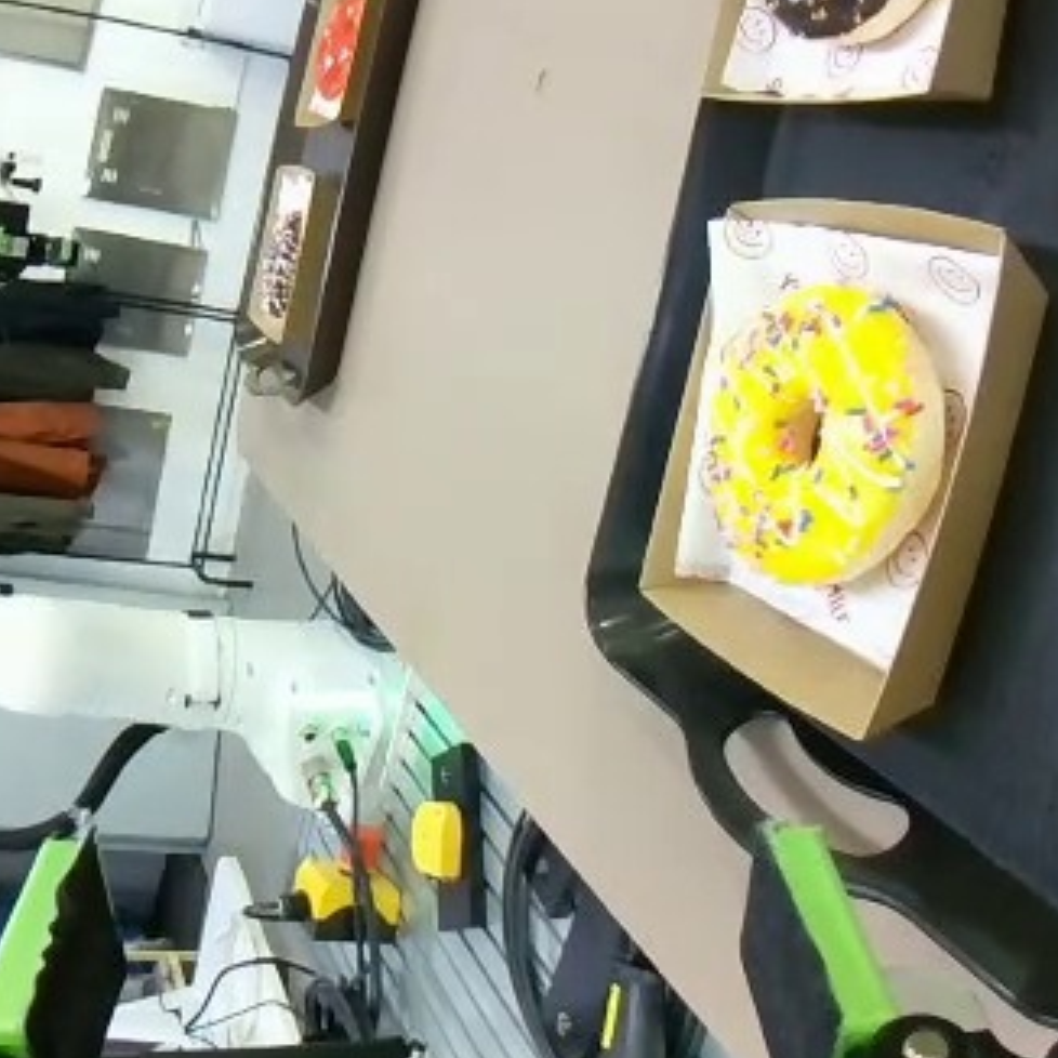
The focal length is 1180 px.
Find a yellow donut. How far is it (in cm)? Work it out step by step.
Pixel: (829, 423)
Edge pixels: (824, 287), (824, 582)
Apparent size = 582 - 287 = 295 px
True size ≈ 8.9 cm
Depth = focal length × true size / apparent size = 1180 × 8.9 / 295 = 35.6 cm
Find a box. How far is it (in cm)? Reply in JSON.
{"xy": [858, 699], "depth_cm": 31.9}
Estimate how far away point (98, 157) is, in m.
4.120
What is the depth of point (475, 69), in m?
0.724
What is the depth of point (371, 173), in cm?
87.4
